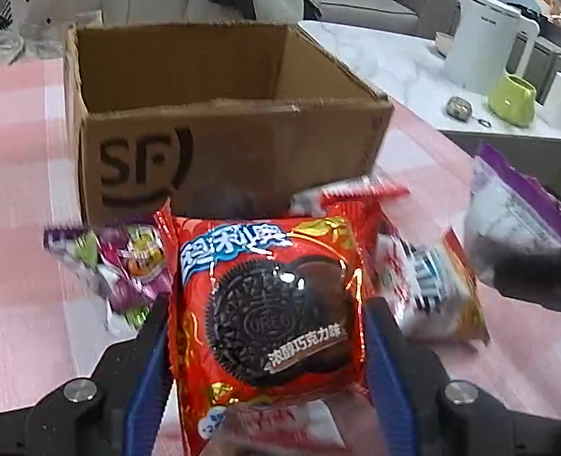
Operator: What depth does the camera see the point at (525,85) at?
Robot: The depth is 41 inches.
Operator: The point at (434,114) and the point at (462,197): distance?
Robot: The distance is about 23 inches.
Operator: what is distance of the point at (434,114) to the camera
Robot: Its depth is about 40 inches.
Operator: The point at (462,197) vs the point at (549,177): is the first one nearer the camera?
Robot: yep
